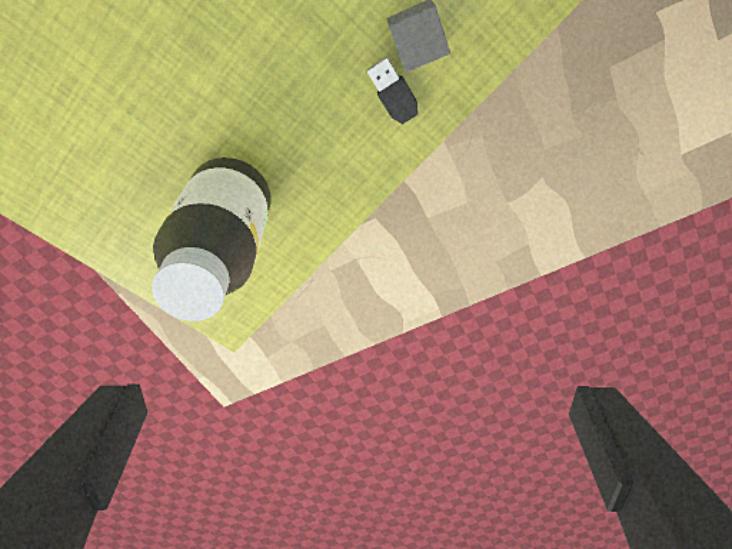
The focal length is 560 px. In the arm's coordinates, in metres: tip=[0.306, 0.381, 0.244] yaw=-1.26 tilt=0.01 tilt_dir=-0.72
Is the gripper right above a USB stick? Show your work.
USB stick: pixel (393, 92)
Spot straight below the gripper: (356, 99)
Offset right in the picture: about 0.019 m
Offset up in the picture: about 0.006 m
Picture right, in the arm's axes = (cos(yaw), sin(yaw)) = (cos(-1.26), sin(-1.26)) = (0.306, -0.952)
Picture up, in the arm's axes = (-sin(yaw), cos(yaw)) = (0.952, 0.306)
Move = offset right * picture right + offset up * picture up = 0.019 * (0.306, -0.952) + 0.006 * (0.952, 0.306) = (0.012, -0.016) m
New position = tip + move = (0.306, 0.381) + (0.012, -0.016) = (0.318, 0.365) m
Distance to move = sqrt(0.012^2 + (-0.016)^2) = 0.02000 m
Lined up (within 0.02 m)? 0.02000 >= 0.02, so no
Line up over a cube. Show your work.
Cube: pixel (419, 35)
Spot straight below the gripper: (356, 99)
Offset right in the picture: about 0.029 m
Offset up in the picture: about 0.035 m
Picture right, in the arm's axes = (cos(yaw), sin(yaw)) = (cos(-1.26), sin(-1.26)) = (0.306, -0.952)
Picture up, in the arm's axes = (-sin(yaw), cos(yaw)) = (0.952, 0.306)
Move = offset right * picture right + offset up * picture up = 0.029 * (0.306, -0.952) + 0.035 * (0.952, 0.306) = (0.042, -0.017) m
New position = tip + move = (0.306, 0.381) + (0.042, -0.017) = (0.348, 0.364) m
Distance to move = sqrt(0.042^2 + (-0.017)^2) = 0.045 m
Lined up already (within 0.02 m)? 0.045 >= 0.02, so no
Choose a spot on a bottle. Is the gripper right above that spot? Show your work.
Bottle: pixel (210, 239)
Spot straight below the gripper: (356, 99)
Offset right in the picture: about -0.064 m
Offset up in the picture: about -0.039 m
Picture right, in the arm's axes = (cos(yaw), sin(yaw)) = (cos(-1.26), sin(-1.26)) = (0.306, -0.952)
Picture up, in the arm's axes = (-sin(yaw), cos(yaw)) = (0.952, 0.306)
Move = offset right * picture right + offset up * picture up = -0.064 * (0.306, -0.952) + (-0.039) * (0.952, 0.306) = (-0.057, 0.049) m
New position = tip + move = (0.306, 0.381) + (-0.057, 0.049) = (0.249, 0.430) m
Distance to move = sqrt((-0.057)^2 + 0.049^2) = 0.075 m
Lined up (within 0.02 m)? 0.075 >= 0.02, so no
